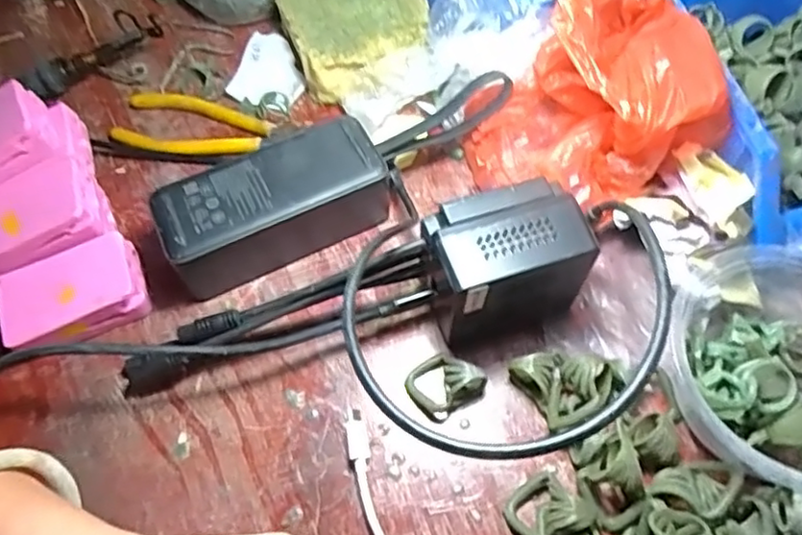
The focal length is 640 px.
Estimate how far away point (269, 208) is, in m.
0.353
